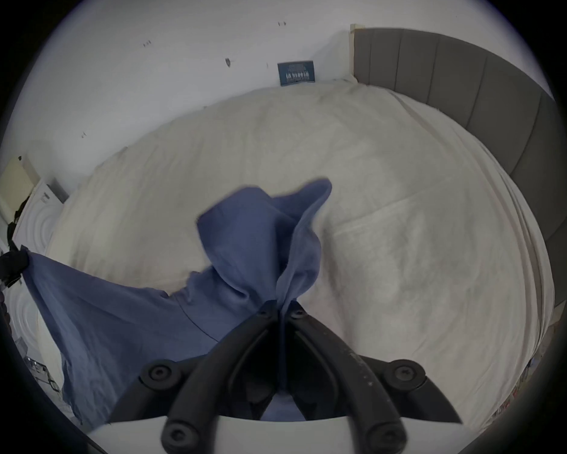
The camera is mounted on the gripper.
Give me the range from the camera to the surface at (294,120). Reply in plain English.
The depth is 30.7 cm.

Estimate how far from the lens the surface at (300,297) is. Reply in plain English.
I'd estimate 13.8 cm.

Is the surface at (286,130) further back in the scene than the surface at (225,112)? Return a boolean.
false

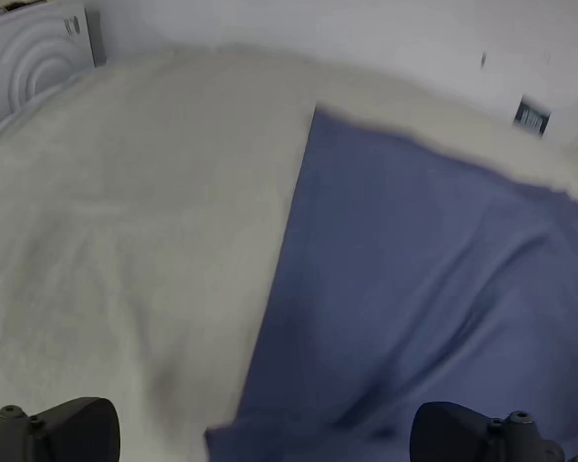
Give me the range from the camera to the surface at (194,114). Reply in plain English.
The depth is 41.8 cm.

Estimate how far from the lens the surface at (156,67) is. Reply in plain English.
I'd estimate 68.2 cm.

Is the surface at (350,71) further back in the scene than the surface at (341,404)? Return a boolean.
true

